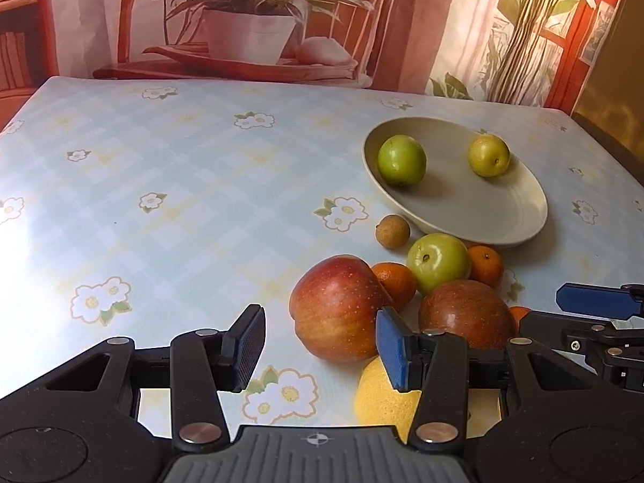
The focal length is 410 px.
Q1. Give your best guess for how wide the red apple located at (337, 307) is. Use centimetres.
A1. ~5.7cm.

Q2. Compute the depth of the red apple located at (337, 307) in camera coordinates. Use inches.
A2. ~8.6in.

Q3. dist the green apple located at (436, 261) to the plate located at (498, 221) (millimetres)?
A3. ~135mm.

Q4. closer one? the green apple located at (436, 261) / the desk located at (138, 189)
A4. The green apple.

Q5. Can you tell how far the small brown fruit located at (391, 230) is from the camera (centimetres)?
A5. ~31.6cm.

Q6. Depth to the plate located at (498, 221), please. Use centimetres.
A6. ~36.8cm.

